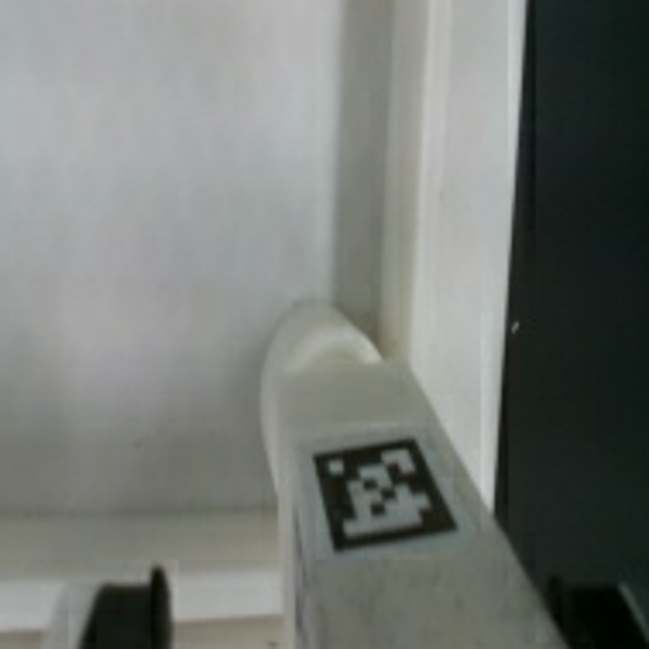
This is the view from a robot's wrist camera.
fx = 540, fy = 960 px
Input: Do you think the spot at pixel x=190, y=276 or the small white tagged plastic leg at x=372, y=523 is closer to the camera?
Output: small white tagged plastic leg at x=372, y=523
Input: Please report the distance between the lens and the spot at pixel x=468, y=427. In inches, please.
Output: 5.7
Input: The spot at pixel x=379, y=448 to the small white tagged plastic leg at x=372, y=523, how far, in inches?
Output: 0.6
